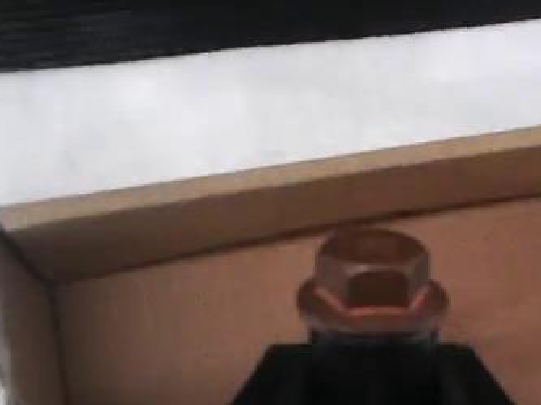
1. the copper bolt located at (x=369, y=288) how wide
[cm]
1.6 centimetres
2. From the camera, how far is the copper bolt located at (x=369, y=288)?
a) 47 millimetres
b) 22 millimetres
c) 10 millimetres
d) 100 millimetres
d
